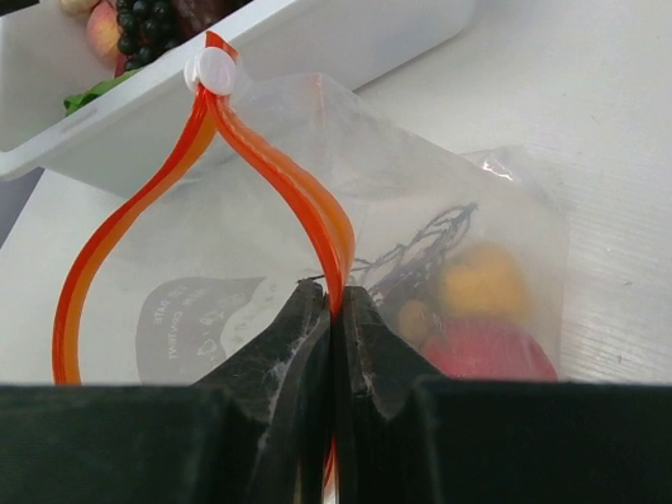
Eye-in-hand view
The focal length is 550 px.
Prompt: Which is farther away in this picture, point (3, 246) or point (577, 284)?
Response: point (3, 246)

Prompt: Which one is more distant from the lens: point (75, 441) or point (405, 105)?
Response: point (405, 105)

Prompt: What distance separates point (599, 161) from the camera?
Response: 36.6 cm

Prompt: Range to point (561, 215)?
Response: 36.5 cm

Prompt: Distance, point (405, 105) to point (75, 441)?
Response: 44.1 cm

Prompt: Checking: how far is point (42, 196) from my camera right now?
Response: 62.6 cm

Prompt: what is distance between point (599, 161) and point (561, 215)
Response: 4.6 cm

